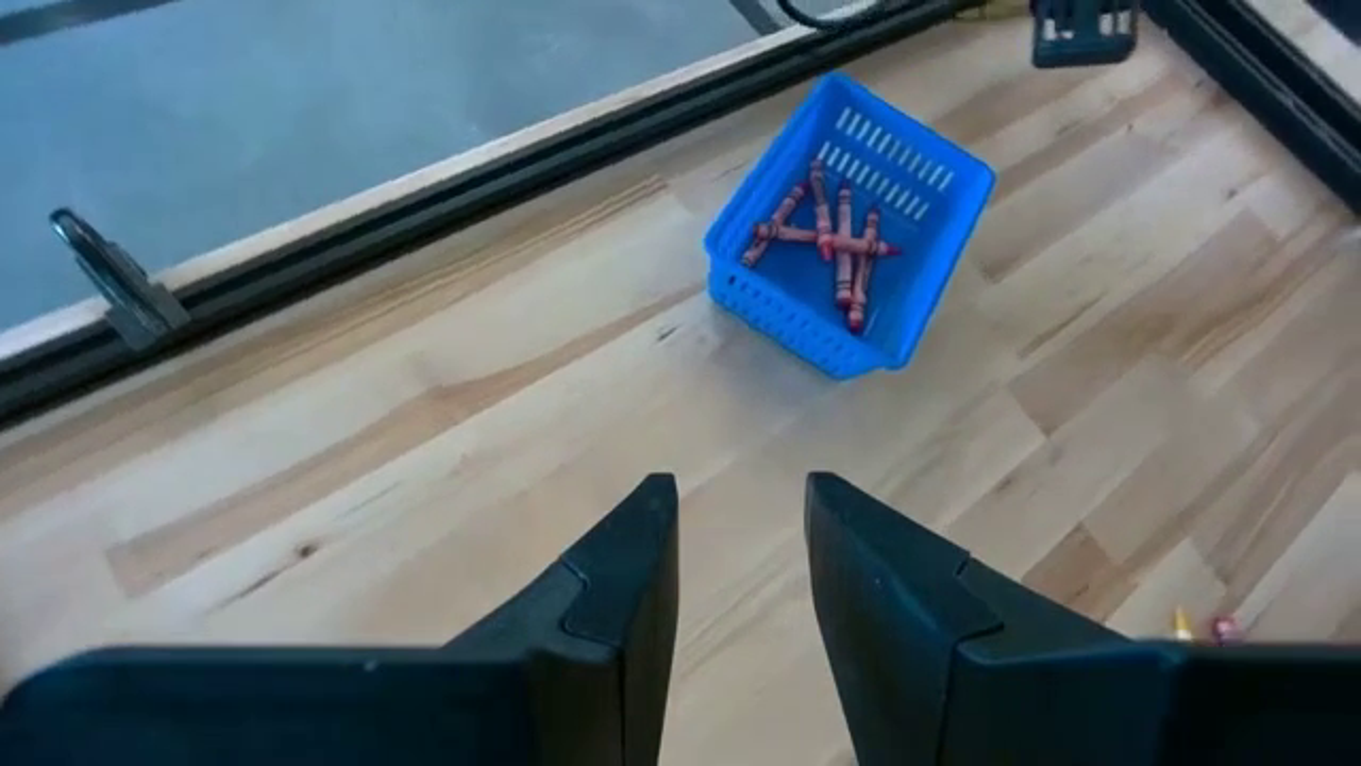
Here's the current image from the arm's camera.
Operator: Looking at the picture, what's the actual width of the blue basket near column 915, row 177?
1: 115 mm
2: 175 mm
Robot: 1
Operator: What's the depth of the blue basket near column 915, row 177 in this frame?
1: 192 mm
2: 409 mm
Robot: 2
